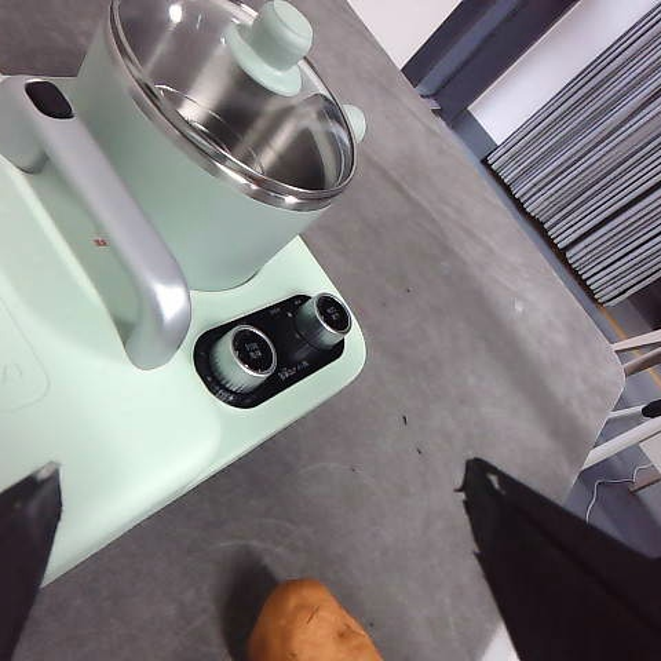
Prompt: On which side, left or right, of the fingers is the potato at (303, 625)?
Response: Pretty sure it's right.

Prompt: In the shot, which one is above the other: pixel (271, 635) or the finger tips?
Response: In the shot, the finger tips are above pixel (271, 635).

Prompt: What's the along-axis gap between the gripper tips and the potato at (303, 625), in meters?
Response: Still 0.13 meters.

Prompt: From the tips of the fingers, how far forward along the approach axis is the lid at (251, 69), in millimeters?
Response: About 234 millimeters along the axis.

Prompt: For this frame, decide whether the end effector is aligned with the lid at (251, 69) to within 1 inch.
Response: no

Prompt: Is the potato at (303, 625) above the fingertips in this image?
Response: No.

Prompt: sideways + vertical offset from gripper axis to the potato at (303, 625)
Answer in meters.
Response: You'd move 0.02 meters to the right and 0.17 meters down.

